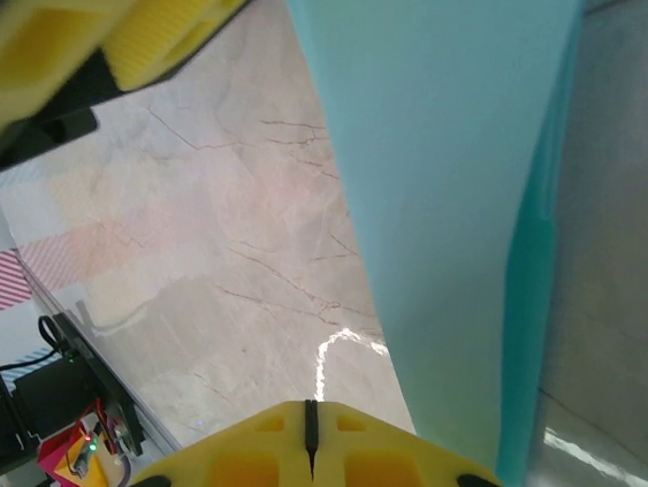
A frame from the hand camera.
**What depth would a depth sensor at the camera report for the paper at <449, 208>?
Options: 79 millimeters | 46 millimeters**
79 millimeters

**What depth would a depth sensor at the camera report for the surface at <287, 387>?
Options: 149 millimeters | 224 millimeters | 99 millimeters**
149 millimeters

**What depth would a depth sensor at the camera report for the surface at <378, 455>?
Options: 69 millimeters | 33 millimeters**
69 millimeters

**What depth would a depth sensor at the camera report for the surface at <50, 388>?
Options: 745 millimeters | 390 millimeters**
390 millimeters

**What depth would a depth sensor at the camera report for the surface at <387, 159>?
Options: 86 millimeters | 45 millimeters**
86 millimeters

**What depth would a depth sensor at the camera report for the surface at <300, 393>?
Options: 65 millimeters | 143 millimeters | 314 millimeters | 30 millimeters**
143 millimeters

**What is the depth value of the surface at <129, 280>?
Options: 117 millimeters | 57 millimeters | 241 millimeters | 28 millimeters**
241 millimeters

